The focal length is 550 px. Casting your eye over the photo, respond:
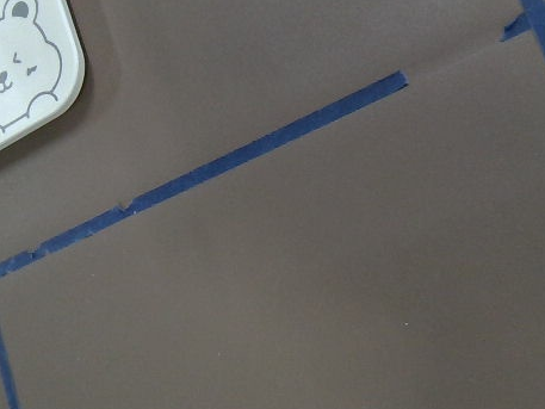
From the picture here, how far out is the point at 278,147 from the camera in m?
0.324

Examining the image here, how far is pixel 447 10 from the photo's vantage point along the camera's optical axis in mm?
291

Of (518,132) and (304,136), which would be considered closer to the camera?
(518,132)

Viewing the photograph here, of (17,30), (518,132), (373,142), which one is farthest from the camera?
(17,30)

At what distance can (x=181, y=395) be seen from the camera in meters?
0.341

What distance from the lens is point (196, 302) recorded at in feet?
1.116

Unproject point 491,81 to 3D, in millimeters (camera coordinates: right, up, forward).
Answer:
(114, 64, 281)

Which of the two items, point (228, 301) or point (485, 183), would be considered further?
point (228, 301)

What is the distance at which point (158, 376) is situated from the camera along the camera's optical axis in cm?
34.8

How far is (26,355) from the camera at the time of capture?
15.27 inches

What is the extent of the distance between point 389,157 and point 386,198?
0.88 inches

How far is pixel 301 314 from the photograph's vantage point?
31.4 cm

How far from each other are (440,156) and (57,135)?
0.837 feet

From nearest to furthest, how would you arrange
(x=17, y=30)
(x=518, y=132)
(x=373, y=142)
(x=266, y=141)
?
(x=518, y=132), (x=373, y=142), (x=266, y=141), (x=17, y=30)

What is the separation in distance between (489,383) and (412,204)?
0.100 meters

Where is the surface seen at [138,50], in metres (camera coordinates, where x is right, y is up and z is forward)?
(-0.086, 0.099, 0.364)

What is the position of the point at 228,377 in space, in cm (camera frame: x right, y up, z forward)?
(-2.6, -10.3, 33.0)

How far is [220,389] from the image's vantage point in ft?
1.087

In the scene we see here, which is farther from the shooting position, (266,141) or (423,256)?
(266,141)

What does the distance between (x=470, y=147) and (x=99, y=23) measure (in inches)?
10.02

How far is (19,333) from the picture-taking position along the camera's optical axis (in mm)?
391

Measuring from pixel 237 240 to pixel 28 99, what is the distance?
18.7cm

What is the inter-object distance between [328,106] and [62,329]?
0.231 m
